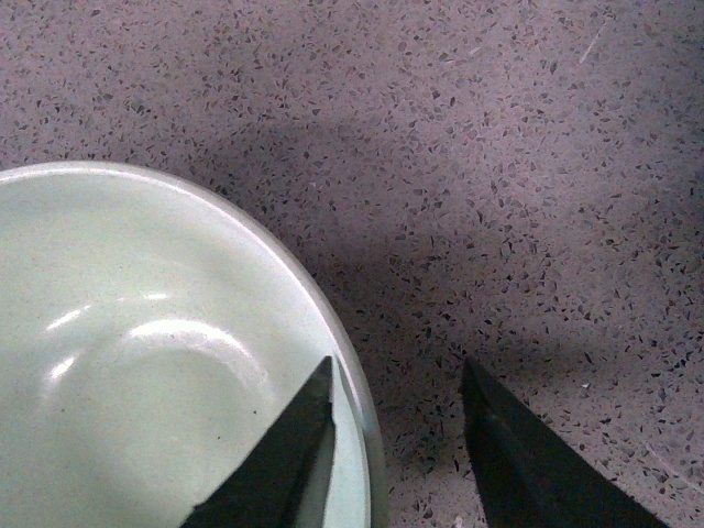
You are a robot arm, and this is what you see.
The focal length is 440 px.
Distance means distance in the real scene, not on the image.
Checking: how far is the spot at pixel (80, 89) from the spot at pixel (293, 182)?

9.2cm.

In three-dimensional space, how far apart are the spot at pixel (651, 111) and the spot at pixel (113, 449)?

19.8cm.

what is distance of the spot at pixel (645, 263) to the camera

12.9cm.

